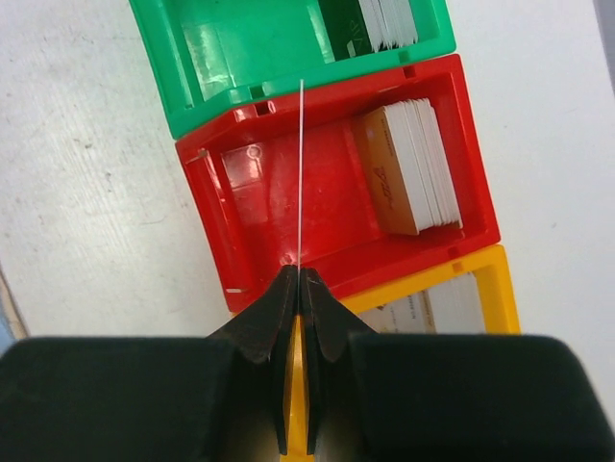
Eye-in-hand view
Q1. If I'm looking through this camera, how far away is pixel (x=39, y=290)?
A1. Around 10.5 in.

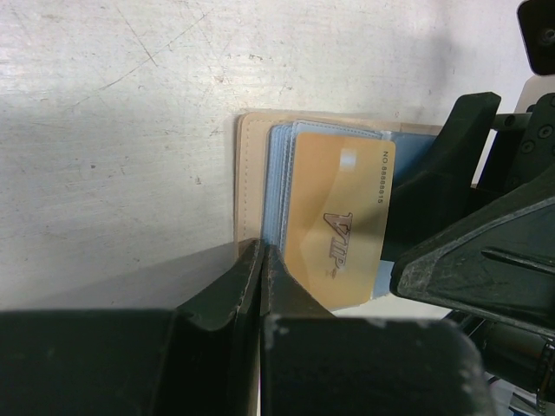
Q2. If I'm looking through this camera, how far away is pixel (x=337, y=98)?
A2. Around 6.8 in.

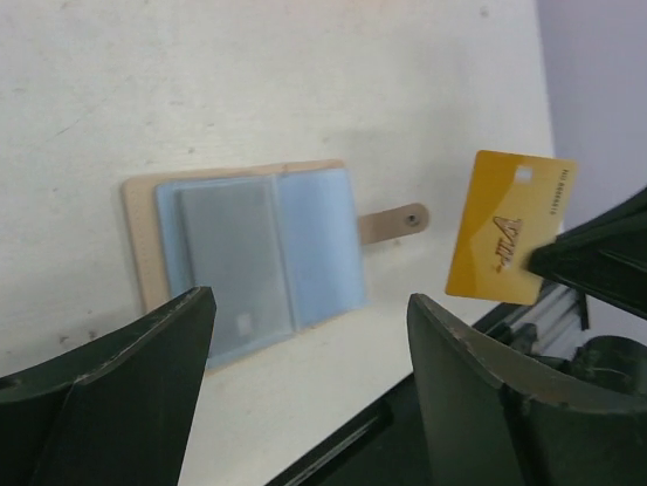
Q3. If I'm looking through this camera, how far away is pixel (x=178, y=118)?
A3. Around 9.3 in.

